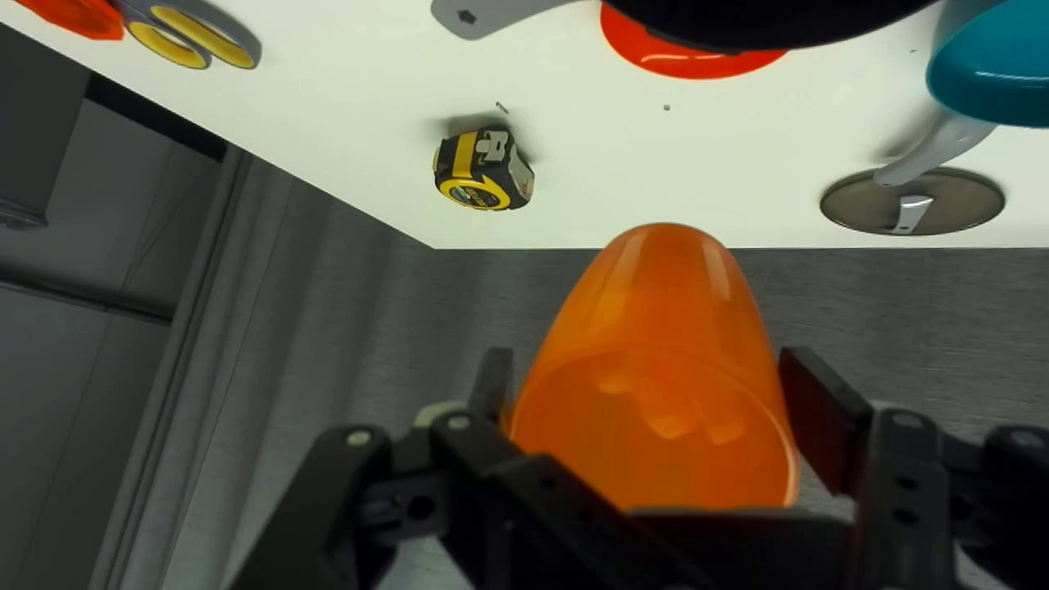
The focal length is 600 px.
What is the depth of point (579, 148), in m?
0.47
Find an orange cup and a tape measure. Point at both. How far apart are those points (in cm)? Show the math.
Orange cup: pixel (650, 404), depth: about 18.6 cm
Tape measure: pixel (482, 173), depth: about 44.8 cm
Offset in the image plane: about 14.4 cm
Depth offset = 44.8 - 18.6 = 26.2 cm
Straight-line distance = sqrt(offset in the image plane^2 + depth offset^2) = sqrt(14.4^2 + 26.2^2) = 29.9 cm
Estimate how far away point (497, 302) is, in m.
1.30
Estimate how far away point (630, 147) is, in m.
0.45
